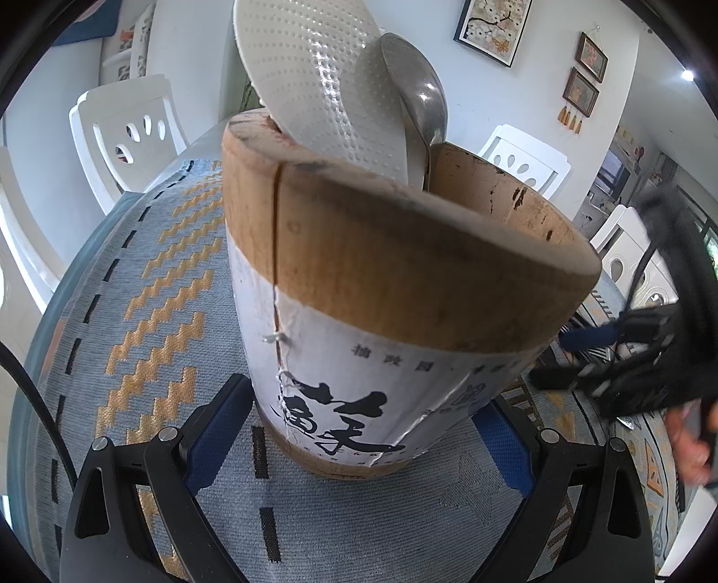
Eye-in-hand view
The direct distance between the surface at x=560, y=157 and the surface at x=198, y=115 works out to 981 mm.
The estimated depth of the surface at x=198, y=115 from the camera is 521 mm.
As for the surface at x=169, y=358 and the surface at x=560, y=157, the farther away is the surface at x=560, y=157.
The estimated depth of the surface at x=503, y=462 from the camera is 70 mm.
The picture puts the surface at x=469, y=353 at a depth of 44 mm.
